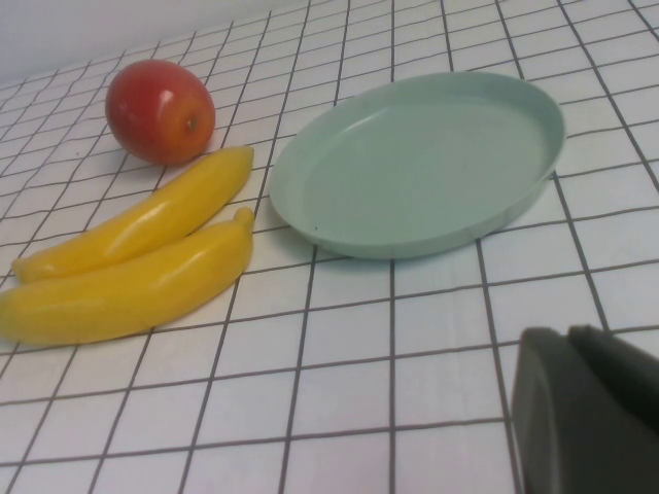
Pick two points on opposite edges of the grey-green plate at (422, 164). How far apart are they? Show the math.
Actual span ≈ 18.2 cm
Edge pixels: (276, 210), (563, 122)
Span in the image = √((563 - 276)² + (210 - 122)²) = 300 px
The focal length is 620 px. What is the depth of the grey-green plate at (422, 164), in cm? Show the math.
Distance from the camera = focal length · actual span / span in the image = 620 · 18.2 / 300 = 37.6 cm
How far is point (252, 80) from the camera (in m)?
0.593
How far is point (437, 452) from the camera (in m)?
0.263
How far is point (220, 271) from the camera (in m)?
0.366
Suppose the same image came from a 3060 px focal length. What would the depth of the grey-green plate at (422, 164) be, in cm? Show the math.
Distance from the camera = focal length · actual span / span in the image = 3060 · 18.2 / 300 = 185.6 cm
